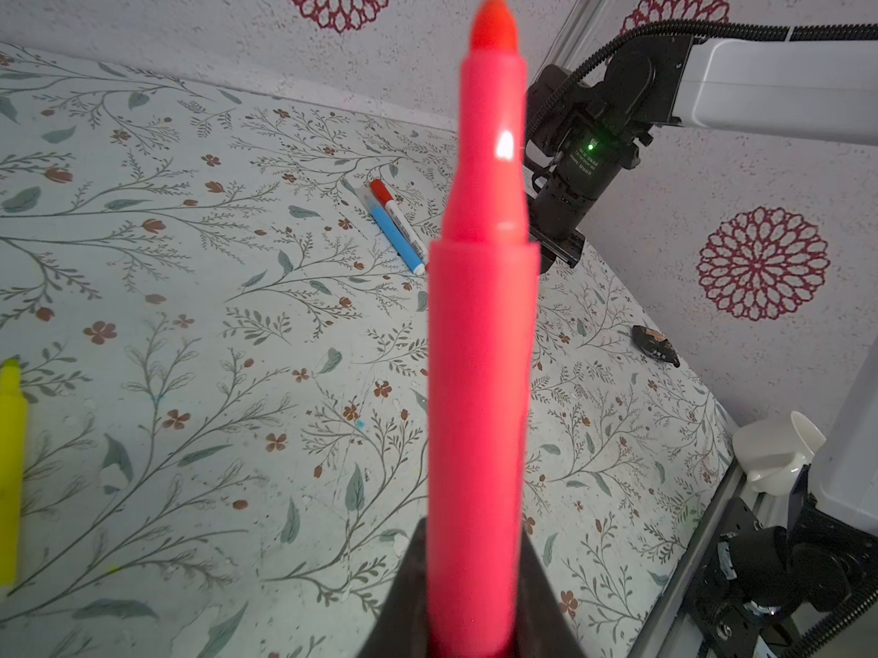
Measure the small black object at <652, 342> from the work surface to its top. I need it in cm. 2.5
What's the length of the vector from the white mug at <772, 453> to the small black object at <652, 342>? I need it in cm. 20.2
